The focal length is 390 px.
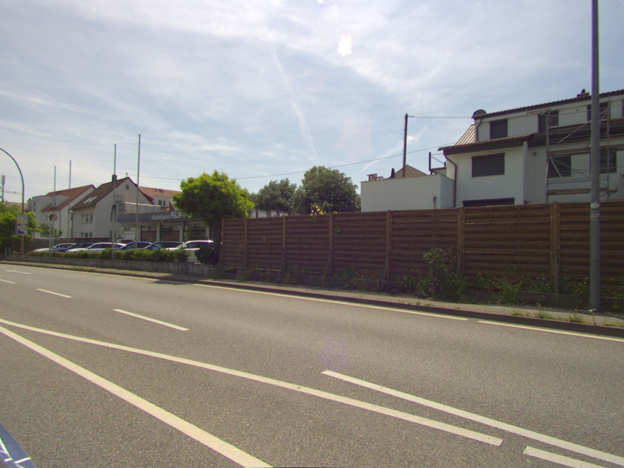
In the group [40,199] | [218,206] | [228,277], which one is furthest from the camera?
[40,199]

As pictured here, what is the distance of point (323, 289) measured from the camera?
1077 centimetres

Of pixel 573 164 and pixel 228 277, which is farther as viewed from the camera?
pixel 573 164

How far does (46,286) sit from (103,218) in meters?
49.4

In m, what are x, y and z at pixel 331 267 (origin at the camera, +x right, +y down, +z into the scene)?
(0.57, 0.96, 11.47)

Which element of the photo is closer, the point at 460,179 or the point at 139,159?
the point at 139,159

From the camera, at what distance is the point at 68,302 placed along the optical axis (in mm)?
9585

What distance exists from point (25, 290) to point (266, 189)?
4998 cm

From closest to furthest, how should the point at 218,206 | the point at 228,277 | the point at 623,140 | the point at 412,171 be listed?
the point at 228,277, the point at 218,206, the point at 623,140, the point at 412,171

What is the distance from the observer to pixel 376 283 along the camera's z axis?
33.7 feet

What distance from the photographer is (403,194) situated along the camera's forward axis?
2263 centimetres

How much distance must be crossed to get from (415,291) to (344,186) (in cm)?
4655

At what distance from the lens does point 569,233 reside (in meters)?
7.97

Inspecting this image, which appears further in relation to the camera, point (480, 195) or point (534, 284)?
point (480, 195)

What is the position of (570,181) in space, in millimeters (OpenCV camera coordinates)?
(14123, -2806, 21775)

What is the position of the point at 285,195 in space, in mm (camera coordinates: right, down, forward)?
(-4254, -6051, 62594)

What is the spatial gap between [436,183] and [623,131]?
9.36 m

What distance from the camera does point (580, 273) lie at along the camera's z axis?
25.8ft

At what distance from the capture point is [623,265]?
751 cm

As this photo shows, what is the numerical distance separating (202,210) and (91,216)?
50.2m

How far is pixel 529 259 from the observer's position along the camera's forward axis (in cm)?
839

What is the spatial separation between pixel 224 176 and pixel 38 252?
26922mm

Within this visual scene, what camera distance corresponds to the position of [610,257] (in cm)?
757
